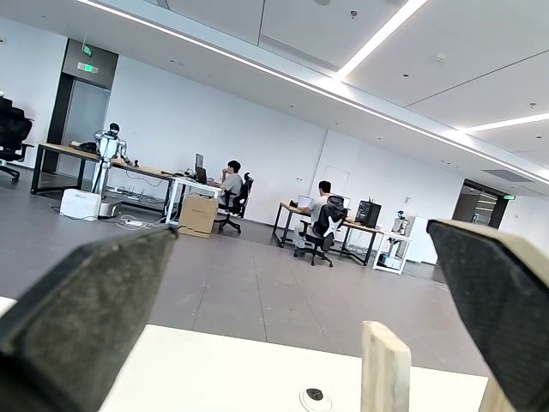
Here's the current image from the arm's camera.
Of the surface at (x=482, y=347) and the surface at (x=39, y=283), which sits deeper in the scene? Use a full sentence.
From the camera's viewpoint, the farther of the surface at (x=482, y=347) and the surface at (x=39, y=283) is the surface at (x=482, y=347).
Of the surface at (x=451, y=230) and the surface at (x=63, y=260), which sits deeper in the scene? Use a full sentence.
From the camera's viewpoint, the farther of the surface at (x=451, y=230) and the surface at (x=63, y=260) is the surface at (x=451, y=230).
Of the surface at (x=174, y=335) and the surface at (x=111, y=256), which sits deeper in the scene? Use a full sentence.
From the camera's viewpoint, the farther of the surface at (x=174, y=335) and the surface at (x=111, y=256) is the surface at (x=174, y=335).
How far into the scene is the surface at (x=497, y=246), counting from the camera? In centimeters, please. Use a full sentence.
In this image, the depth of the surface at (x=497, y=246) is roughly 6.2 centimeters.
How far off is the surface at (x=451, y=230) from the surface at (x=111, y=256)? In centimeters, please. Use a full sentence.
The straight-line distance between the surface at (x=111, y=256) and the surface at (x=451, y=230) is 9.1 centimeters.
